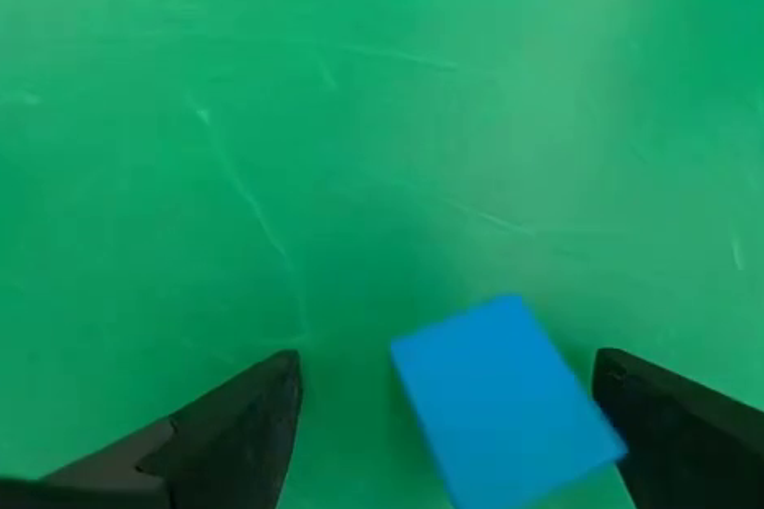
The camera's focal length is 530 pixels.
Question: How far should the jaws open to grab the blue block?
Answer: Probably around 1.1 in.

